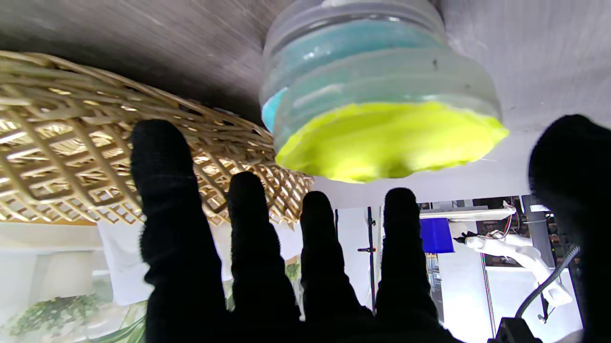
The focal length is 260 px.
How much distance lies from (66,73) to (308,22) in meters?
0.122

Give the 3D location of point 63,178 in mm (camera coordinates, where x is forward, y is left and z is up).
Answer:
(103, 99, -4)

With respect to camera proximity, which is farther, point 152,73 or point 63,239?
point 63,239

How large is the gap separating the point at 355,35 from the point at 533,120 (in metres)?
0.223

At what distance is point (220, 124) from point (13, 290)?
1.507 feet

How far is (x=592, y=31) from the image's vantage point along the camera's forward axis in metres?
0.123

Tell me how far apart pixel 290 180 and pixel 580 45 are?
193 millimetres

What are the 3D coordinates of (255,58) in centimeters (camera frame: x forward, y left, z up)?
(13.6, 2.9, 5.8)

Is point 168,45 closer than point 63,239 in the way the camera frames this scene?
Yes

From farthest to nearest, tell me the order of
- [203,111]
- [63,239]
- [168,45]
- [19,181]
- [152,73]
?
1. [63,239]
2. [203,111]
3. [152,73]
4. [168,45]
5. [19,181]

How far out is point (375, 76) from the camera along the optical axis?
0.077m

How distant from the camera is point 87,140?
11.1 cm

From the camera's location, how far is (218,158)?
0.519ft

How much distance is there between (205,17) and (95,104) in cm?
6.9

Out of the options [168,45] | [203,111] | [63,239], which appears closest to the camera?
[168,45]

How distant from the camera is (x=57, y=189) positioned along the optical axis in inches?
3.96

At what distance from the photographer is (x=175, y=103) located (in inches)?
6.34

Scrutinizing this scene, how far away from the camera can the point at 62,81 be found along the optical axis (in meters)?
0.124

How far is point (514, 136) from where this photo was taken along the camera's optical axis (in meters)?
0.263

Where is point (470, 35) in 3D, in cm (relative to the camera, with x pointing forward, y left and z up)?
(12.5, -7.7, 6.5)

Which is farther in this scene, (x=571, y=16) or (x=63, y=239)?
(x=63, y=239)

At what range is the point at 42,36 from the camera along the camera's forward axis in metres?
0.115

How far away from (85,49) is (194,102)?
0.059 metres
